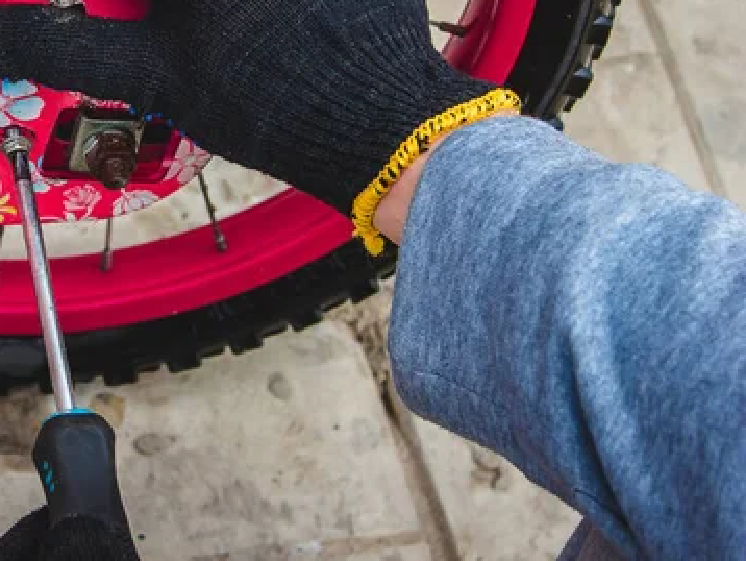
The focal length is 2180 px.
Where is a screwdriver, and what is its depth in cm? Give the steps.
Pixel: (71, 424)
Edge pixels: (9, 128), (88, 516)
Size in pixels = √((88 − 9)² + (516 − 128)²) = 396 px
True size ≈ 14.4 cm
Depth = focal length × true size ÷ size in pixels = 2180 × 14.4 ÷ 396 = 79.3 cm
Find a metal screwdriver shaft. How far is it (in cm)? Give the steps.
Pixel: (40, 270)
Edge pixels: (13, 130), (65, 411)
Size in pixels = √((65 − 13)² + (411 − 130)²) = 286 px
True size ≈ 11.2 cm
Depth = focal length × true size ÷ size in pixels = 2180 × 11.2 ÷ 286 = 85.4 cm
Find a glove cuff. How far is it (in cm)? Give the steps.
Pixel: (415, 151)
Edge pixels: (353, 222), (505, 88)
Size in pixels = √((505 − 353)² + (222 − 88)²) = 203 px
True size ≈ 7.1 cm
Depth = focal length × true size ÷ size in pixels = 2180 × 7.1 ÷ 203 = 76.2 cm
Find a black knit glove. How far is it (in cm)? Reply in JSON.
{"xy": [244, 9], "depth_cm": 79.9}
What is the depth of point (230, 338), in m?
1.054
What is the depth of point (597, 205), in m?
0.686
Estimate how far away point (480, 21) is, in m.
0.975
